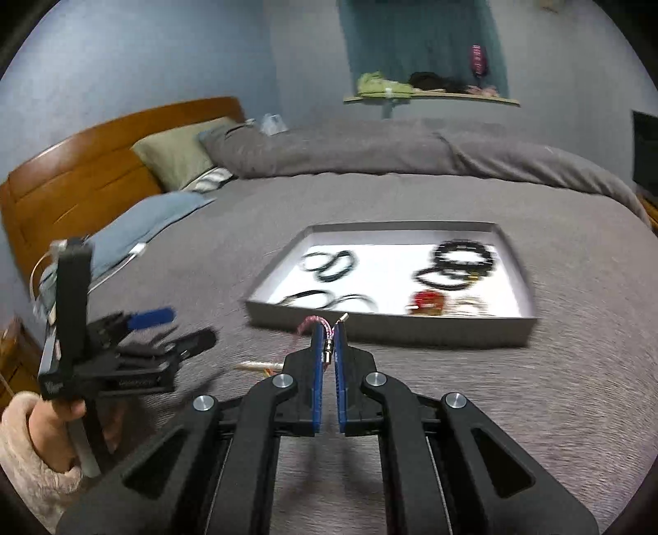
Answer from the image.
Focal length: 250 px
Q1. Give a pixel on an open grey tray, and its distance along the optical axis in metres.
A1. (391, 329), 0.206 meters

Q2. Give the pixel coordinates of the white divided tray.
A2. no white divided tray visible

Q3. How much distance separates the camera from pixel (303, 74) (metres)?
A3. 1.916

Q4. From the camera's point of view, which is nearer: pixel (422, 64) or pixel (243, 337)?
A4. pixel (243, 337)

